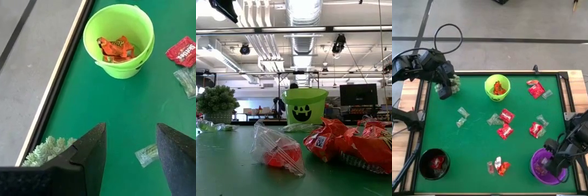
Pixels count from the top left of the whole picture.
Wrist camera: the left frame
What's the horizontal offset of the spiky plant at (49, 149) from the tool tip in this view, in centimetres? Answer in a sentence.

Centering the tool tip on the spiky plant at (49, 149) calls for a sideways translation of 13 centimetres left.

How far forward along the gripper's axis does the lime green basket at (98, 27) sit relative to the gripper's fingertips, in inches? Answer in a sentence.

The forward distance from the fingertips along the gripper's axis to the lime green basket at (98, 27) is 14 inches.

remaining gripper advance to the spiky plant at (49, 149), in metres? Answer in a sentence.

Ignoring sideways offset, the spiky plant at (49, 149) is ahead of the fingertips along the approach axis by 0.17 metres.

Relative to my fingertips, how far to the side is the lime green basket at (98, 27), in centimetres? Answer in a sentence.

The left/right displacement of the lime green basket at (98, 27) relative to the tool tip is 5 centimetres left.

